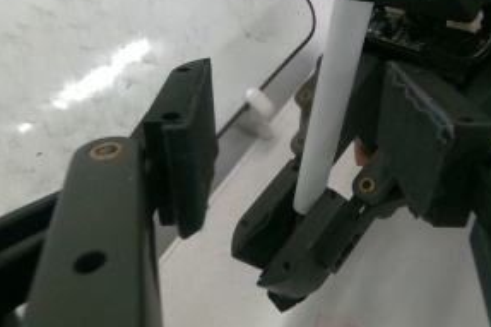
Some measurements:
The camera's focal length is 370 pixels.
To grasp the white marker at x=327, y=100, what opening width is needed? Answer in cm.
Close to 1.1 centimeters.
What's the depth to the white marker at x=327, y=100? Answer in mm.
Somewhere near 121 millimeters.
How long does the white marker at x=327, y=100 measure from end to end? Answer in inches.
It comes to about 3.0 inches.
